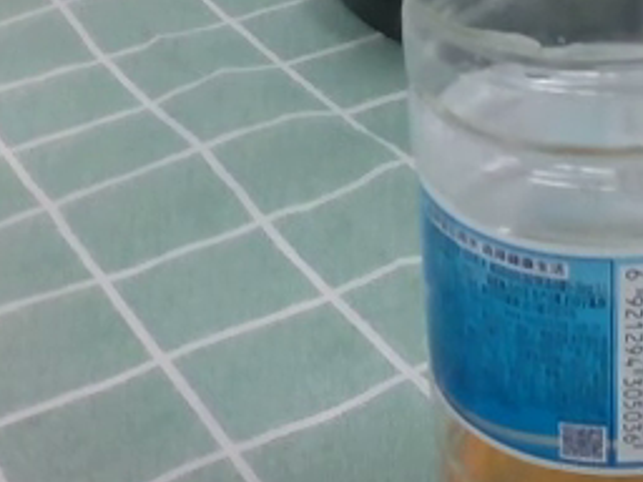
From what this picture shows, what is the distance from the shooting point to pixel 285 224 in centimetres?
40.1

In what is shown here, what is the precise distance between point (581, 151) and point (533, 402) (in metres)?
0.044

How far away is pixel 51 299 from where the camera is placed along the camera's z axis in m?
0.382

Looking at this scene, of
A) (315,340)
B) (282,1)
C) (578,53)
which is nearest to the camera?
(578,53)

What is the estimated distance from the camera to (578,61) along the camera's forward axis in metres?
0.209

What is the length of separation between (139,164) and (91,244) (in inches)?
1.57

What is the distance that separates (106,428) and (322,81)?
16.1 cm

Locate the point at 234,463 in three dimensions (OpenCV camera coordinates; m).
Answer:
(-0.019, 0.048, 0.328)

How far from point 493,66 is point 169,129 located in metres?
0.245

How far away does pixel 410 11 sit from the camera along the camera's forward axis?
221 mm

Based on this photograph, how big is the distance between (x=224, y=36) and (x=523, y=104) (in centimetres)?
29.3

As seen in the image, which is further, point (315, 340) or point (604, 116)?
point (315, 340)

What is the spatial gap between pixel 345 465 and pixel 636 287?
0.392 feet

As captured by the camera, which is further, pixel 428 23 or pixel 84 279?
pixel 84 279

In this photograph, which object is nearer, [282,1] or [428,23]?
[428,23]

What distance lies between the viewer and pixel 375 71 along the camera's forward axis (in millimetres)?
466

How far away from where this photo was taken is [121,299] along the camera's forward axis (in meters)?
0.380

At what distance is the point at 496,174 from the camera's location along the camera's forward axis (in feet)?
0.718

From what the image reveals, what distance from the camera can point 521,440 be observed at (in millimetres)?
242

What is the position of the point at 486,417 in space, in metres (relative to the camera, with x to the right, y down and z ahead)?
(0.026, 0.028, 0.243)

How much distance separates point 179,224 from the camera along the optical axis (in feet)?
1.330

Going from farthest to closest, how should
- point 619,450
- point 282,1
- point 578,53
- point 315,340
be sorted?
point 282,1 → point 315,340 → point 619,450 → point 578,53

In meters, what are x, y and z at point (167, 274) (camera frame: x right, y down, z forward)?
(-0.039, 0.009, 0.386)
